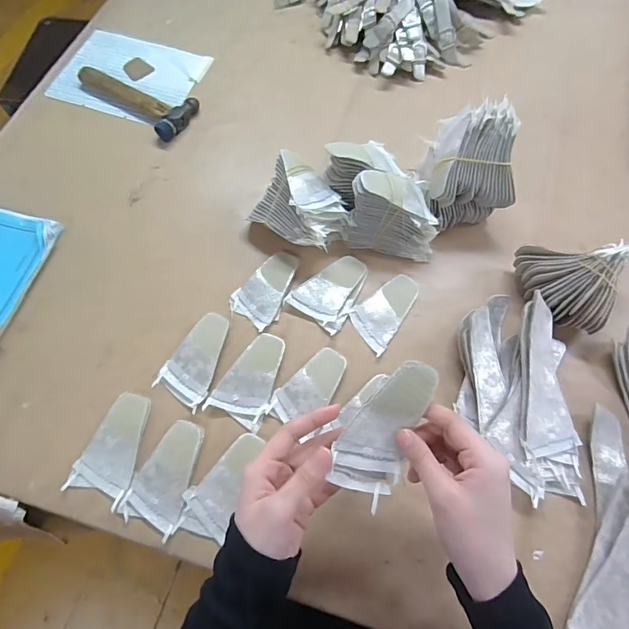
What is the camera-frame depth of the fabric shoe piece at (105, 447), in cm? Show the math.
Edge pixels: (140, 395), (94, 488)
Real span across the line of sight ~ 10.6 cm
Span in pixels = sqrt((140 - 94)**2 + (488 - 395)**2) = 104 px
Focal length ~ 430 px
Depth = focal length * real span / span in pixels = 430 * 10.6 / 104 = 43.8 cm
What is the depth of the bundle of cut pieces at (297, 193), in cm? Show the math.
Edge pixels: (269, 185), (346, 223)
Real span across the line of sight ~ 10.4 cm
Span in pixels = sqrt((346 - 269)**2 + (223 - 185)**2) = 86 px
Depth = focal length * real span / span in pixels = 430 * 10.4 / 86 = 52.0 cm
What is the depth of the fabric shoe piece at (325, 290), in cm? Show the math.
Edge pixels: (354, 257), (310, 317)
Real span across the line of sight ~ 8.8 cm
Span in pixels = sqrt((354 - 310)**2 + (317 - 257)**2) = 74 px
Depth = focal length * real span / span in pixels = 430 * 8.8 / 74 = 51.1 cm
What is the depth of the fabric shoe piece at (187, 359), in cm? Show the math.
Edge pixels: (226, 317), (174, 396)
Real span across the line of sight ~ 10.5 cm
Span in pixels = sqrt((226 - 174)**2 + (396 - 317)**2) = 95 px
Depth = focal length * real span / span in pixels = 430 * 10.5 / 95 = 47.5 cm
